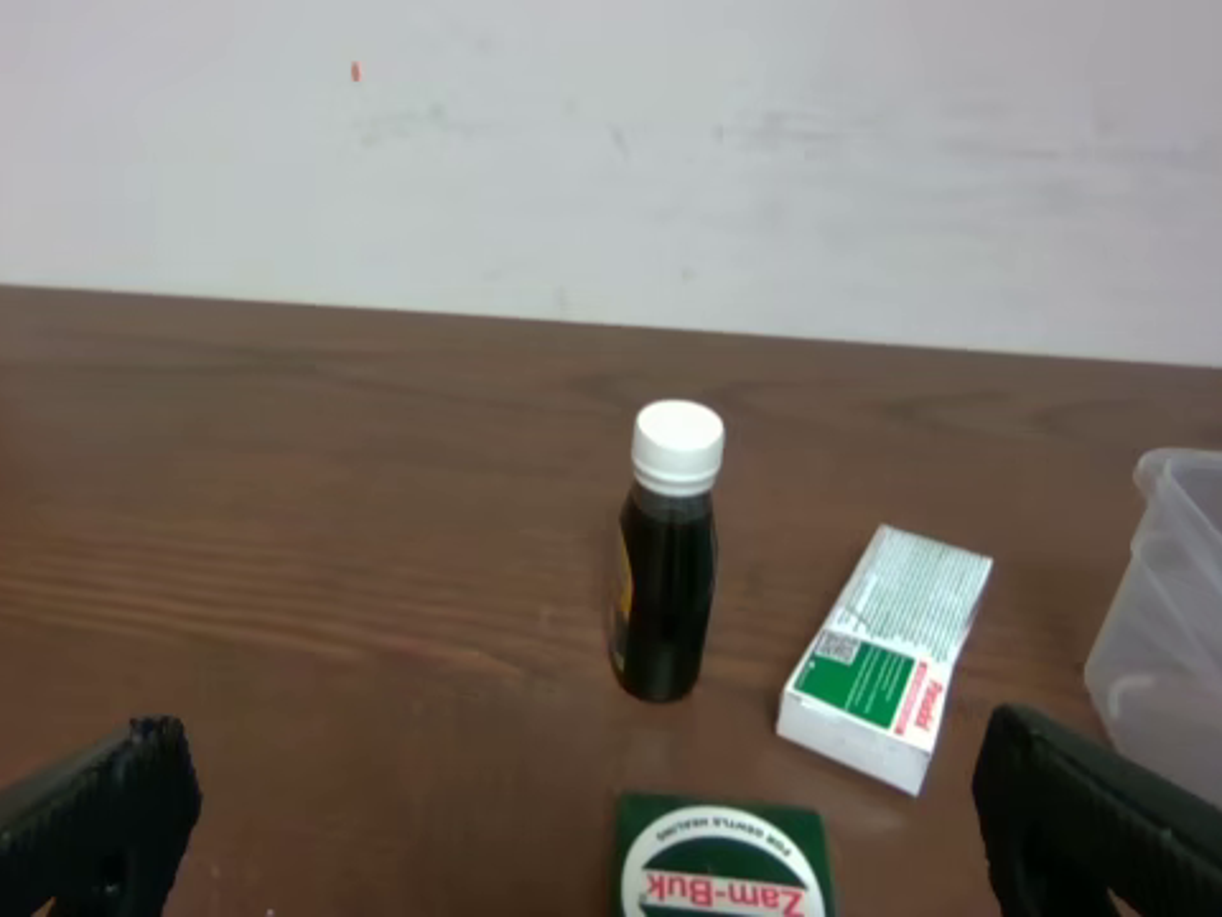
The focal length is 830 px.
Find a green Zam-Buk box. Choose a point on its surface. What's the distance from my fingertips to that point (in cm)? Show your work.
Where the fingertips would meet: pixel (557, 753), depth ≈ 9.5 cm
Green Zam-Buk box: pixel (716, 857), depth ≈ 23.6 cm
Ahead = object depth - fingertip depth = 23.6 - 9.5 = 14.1 cm
Right of the fingertips ≈ 4.4 cm
Down from the fingertips ≈ 8.0 cm
Straight-line distance = sqrt(ahead^2 + right^2 + down^2) = sqrt(14.1^2 + 4.4^2 + 8.0^2) = 16.8 cm
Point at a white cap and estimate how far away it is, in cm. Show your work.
Position in the image: (675, 429)
Edge pixels: (678, 401), (678, 495)
Span in pixels = 495 - 401 = 94 px
Actual span ≈ 3.2 cm
Distance = focal length * actual span / span in pixels = 830 * 3.2 / 94 = 28.3 cm
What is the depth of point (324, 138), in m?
0.564
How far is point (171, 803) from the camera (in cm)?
9.2
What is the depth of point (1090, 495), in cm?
44.6
